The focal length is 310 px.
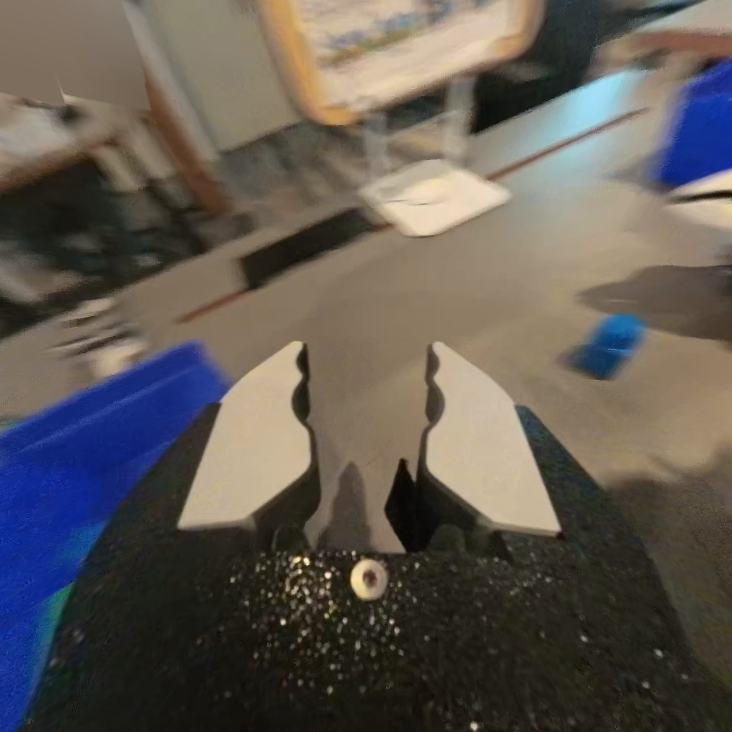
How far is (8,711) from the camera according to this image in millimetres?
203

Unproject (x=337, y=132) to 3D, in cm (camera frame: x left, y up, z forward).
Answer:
(25.6, 213.3, 280.5)

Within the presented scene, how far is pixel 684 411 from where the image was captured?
0.862 ft

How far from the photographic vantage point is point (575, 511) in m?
0.064

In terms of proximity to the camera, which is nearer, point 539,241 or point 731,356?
point 731,356

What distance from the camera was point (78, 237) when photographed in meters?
1.668

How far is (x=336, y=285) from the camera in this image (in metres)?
0.456

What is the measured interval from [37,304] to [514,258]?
2.889 meters

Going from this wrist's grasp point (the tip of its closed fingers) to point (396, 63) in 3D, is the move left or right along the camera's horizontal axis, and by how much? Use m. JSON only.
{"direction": "right", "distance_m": 0.038}

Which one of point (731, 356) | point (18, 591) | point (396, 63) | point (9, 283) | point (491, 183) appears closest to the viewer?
point (18, 591)

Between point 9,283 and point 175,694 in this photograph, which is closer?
point 175,694

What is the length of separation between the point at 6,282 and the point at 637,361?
2858mm

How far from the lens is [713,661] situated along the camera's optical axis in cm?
18.2

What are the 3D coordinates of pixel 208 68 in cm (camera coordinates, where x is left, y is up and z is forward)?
(139.1, 263.2, 271.6)

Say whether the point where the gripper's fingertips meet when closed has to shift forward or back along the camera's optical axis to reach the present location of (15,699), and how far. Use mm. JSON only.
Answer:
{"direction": "forward", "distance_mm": 64}

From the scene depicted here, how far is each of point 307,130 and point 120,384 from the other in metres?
3.615

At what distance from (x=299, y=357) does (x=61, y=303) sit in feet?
9.117

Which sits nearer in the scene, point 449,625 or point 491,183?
point 449,625

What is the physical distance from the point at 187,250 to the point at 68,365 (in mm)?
1950

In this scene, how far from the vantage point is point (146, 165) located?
3005mm

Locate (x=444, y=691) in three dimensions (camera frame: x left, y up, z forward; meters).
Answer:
(-0.010, -0.041, 0.039)

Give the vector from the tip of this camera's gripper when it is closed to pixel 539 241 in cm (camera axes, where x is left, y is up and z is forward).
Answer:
(-23.8, 16.3, 27.8)

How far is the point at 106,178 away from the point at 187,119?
220.4cm

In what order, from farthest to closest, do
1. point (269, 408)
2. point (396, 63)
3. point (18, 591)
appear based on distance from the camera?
point (396, 63) → point (18, 591) → point (269, 408)

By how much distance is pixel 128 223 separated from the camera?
2604 millimetres

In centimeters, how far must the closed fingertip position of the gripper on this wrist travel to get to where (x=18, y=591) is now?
34.1

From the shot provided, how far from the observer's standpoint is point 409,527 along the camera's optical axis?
256mm
